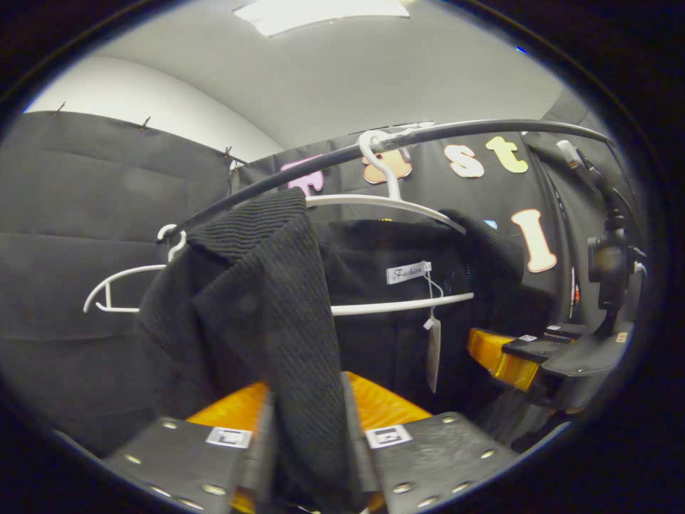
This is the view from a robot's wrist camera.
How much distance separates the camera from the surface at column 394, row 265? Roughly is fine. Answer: Roughly 21 centimeters from the viewpoint.
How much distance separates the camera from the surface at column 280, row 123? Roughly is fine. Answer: Roughly 219 centimeters from the viewpoint.
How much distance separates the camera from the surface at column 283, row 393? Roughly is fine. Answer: Roughly 9 centimeters from the viewpoint.
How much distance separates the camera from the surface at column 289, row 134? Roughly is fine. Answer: Roughly 242 centimeters from the viewpoint.
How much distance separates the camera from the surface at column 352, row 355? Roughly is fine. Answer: Roughly 19 centimeters from the viewpoint.
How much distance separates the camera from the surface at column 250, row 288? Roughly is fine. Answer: Roughly 12 centimeters from the viewpoint.
